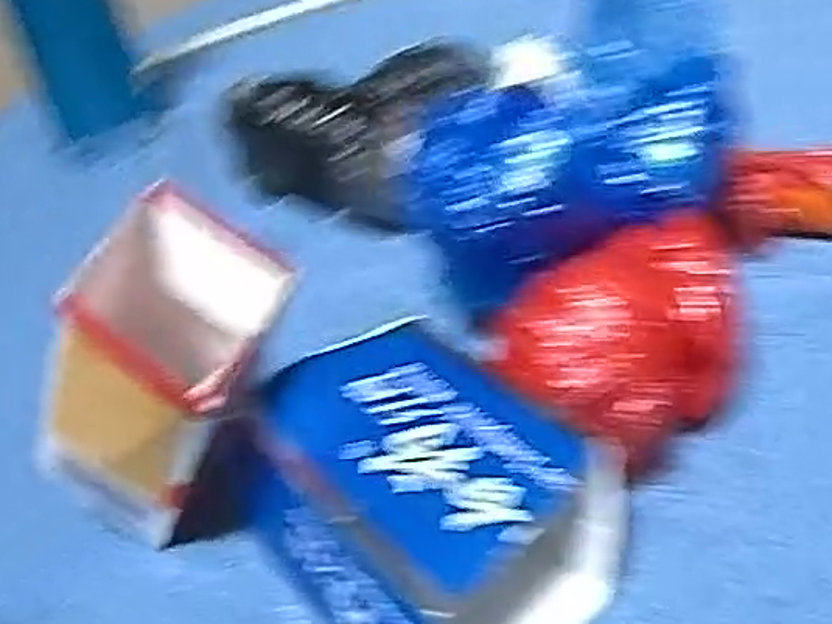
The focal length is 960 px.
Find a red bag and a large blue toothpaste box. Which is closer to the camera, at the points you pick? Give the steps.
Red bag: at (624, 338), depth ≈ 23.4 cm
Large blue toothpaste box: at (442, 522), depth ≈ 20.1 cm
Comparison: 20.1 < 23.4
Closer: large blue toothpaste box
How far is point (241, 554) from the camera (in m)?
0.257
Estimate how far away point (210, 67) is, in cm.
56.7
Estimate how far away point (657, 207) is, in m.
0.269
